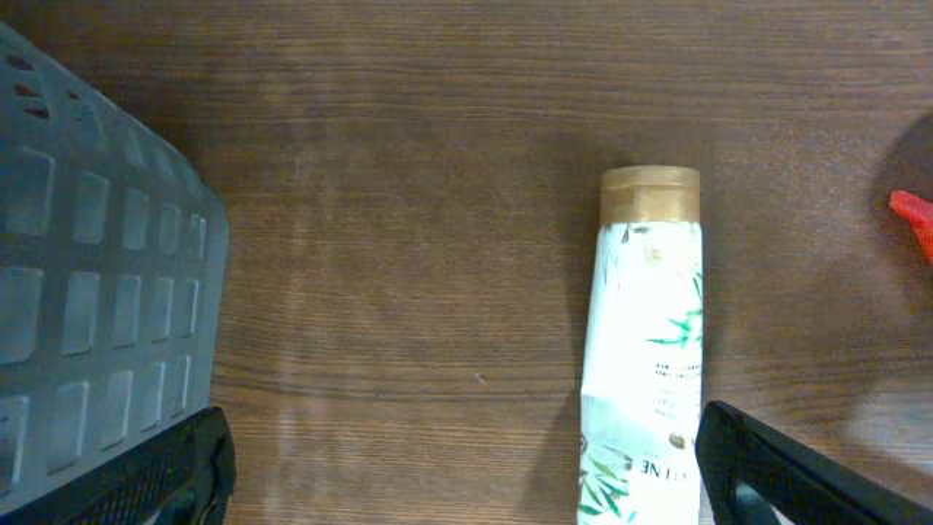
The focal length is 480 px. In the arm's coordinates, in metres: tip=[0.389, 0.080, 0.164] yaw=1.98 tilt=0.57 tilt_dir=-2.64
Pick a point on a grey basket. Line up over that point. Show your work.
Grey basket: at (114, 231)
Where the gripper would land: (485, 357)
Gap right in the image ≈ -0.131 m
Gap up in the image ≈ 0.052 m
Image right, in the arm's axes = (cos(yaw), sin(yaw)) = (cos(1.98), sin(1.98)) = (-0.398, 0.917)
Image up, in the arm's axes = (-sin(yaw), cos(yaw)) = (-0.917, -0.398)
Move = gap right × image right + gap up × image up = -0.131 × (-0.398, 0.917) + 0.052 × (-0.917, -0.398) = (0.004, -0.141) m
Goal = tip + move = (0.389, 0.080) + (0.004, -0.141) = (0.393, -0.061) m
Distance to move = √(0.004² + (-0.141)²) = 0.141 m
Lined up to begin with (within 0.02 m)? 0.141 ≥ 0.02, so no
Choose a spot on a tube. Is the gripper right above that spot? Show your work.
Tube: at (643, 365)
Where the gripper would land: (485, 357)
Gap right in the image ≈ 0.080 m
Gap up in the image ≈ -0.001 m
Image right, in the arm's axes = (cos(yaw), sin(yaw)) = (cos(1.98), sin(1.98)) = (-0.398, 0.917)
Image up, in the arm's axes = (-sin(yaw), cos(yaw)) = (-0.917, -0.398)
Move = gap right × image right + gap up × image up = 0.080 × (-0.398, 0.917) + (-0.001) × (-0.917, -0.398) = (-0.031, 0.074) m
Goal = tip + move = (0.389, 0.080) + (-0.031, 0.074) = (0.358, 0.154) m
Distance to move = √((-0.031)² + 0.074²) = 0.080 m
Lined up (within 0.02 m)? 0.080 ≥ 0.02, so no
